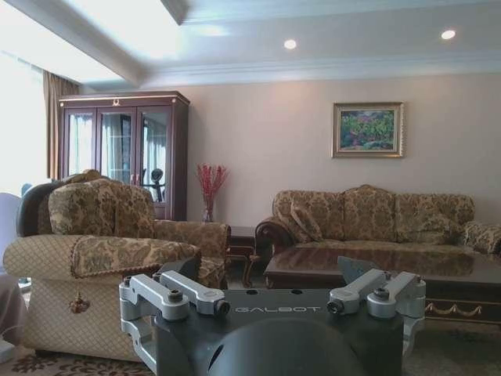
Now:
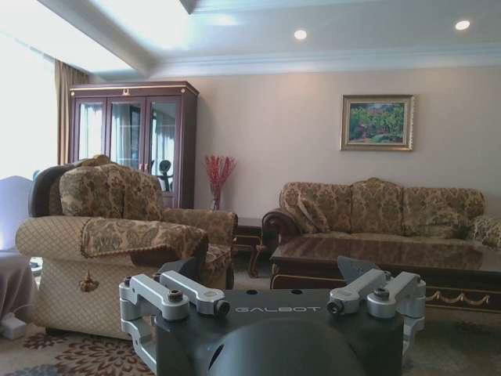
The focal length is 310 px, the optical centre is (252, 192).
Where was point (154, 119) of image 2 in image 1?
[145, 128]
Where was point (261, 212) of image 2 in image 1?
[255, 222]
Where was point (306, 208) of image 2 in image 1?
[299, 217]
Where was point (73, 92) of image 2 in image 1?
[62, 103]
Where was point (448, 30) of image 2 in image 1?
[435, 39]
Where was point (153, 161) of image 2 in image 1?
[144, 170]
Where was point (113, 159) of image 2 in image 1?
[103, 171]
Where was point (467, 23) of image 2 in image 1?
[452, 32]
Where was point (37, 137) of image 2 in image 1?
[25, 149]
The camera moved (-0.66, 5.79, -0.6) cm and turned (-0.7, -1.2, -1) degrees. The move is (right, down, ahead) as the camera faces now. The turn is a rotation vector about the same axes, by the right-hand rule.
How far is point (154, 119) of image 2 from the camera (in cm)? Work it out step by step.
Same point in image 1: (145, 128)
Lens distortion: small
Corrected for the turn = (145, 128) rotated by (0.7, 1.2, 1) degrees = (153, 123)
Shift in y = 123 - 119 = 4 px, too small to triangulate
Depth by eye ≈ 368.8 cm
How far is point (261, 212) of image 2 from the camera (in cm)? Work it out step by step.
Same point in image 1: (255, 222)
Lens distortion: small
Corrected for the turn = (255, 222) rotated by (0.7, 1.2, 1) degrees = (261, 218)
Shift in y = 218 - 212 = 6 px, too small to triangulate
Depth by eye ≈ 377.4 cm
